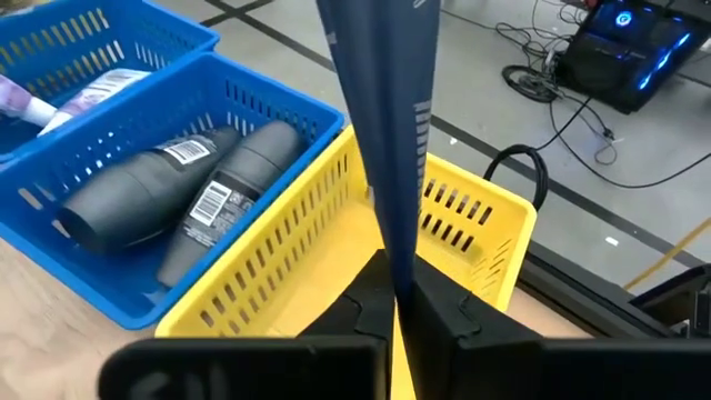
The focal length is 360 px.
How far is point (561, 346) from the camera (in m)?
0.034
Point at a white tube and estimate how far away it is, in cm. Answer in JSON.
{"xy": [20, 106], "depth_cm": 22.5}
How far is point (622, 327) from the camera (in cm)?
20.0
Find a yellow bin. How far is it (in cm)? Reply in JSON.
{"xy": [278, 278], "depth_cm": 19.6}
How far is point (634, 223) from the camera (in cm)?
139.6
